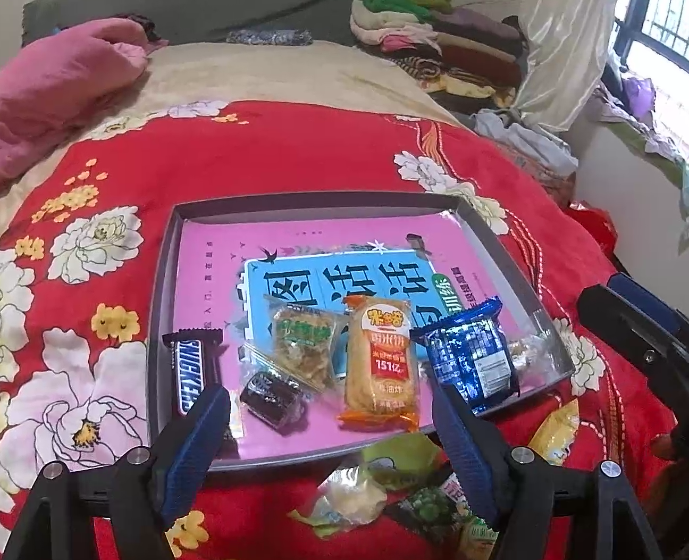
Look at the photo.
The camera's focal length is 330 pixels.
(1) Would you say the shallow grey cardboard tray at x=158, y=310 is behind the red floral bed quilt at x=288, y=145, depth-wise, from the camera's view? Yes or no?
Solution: no
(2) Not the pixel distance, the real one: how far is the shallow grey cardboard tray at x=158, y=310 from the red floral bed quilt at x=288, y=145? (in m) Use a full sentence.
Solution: The estimated distance from the red floral bed quilt at x=288, y=145 to the shallow grey cardboard tray at x=158, y=310 is 0.312 m.
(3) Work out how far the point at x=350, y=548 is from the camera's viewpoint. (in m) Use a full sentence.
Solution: The depth of the point at x=350, y=548 is 0.141 m.
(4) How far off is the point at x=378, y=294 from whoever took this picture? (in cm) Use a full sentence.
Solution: In this image, the depth of the point at x=378, y=294 is roughly 26.7 cm.
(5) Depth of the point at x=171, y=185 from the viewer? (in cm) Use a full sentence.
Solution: The z-distance from the camera to the point at x=171, y=185 is 32.5 cm.
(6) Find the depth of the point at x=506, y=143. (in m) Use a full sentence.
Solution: In this image, the depth of the point at x=506, y=143 is roughly 1.254 m.
